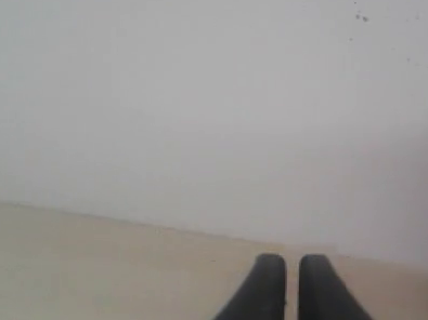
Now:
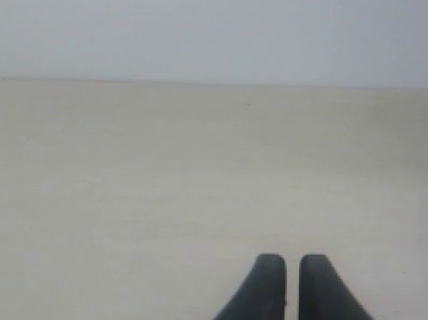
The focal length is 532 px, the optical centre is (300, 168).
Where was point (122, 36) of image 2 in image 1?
[104, 179]
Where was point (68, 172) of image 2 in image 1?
[25, 316]
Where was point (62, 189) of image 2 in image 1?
out of view
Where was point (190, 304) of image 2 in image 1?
out of view
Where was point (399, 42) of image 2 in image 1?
[357, 218]
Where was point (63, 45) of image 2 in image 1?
[44, 180]
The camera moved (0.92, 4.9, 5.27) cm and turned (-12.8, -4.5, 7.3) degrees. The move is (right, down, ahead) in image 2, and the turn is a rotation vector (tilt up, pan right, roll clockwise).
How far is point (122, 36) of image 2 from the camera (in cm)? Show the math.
Same point in image 1: (104, 179)
Lens distortion: small
Without the rotation = (104, 179) rotated by (12.8, 4.5, -7.3) degrees = (143, 82)
Shift in y = 82 − 36 = 46 px
Pixels from centre = 82 − 168 = -86 px
Depth = (focal length × move down − pixels from centre × move ahead) / shift = (532 × 4.9 − (-86) × 5.27) / 46 = (2606.8 − (-453.22)) / 46 = 3060.02 / 46 = 66.5 cm
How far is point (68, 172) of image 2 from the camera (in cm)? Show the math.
Same point in image 1: (25, 316)
Lens distortion: small
Without the rotation = (25, 316) rotated by (12.8, 4.5, -7.3) degrees = (98, 219)
Shift in y = 219 − 172 = 47 px
Pixels from centre = 219 − 168 = 51 px
Depth = (focal length × move down − pixels from centre × move ahead) / shift = (532 × 4.9 − 51 × 5.27) / 47 = (2606.8 − 268.77) / 47 = 2338.03 / 47 = 49.7 cm
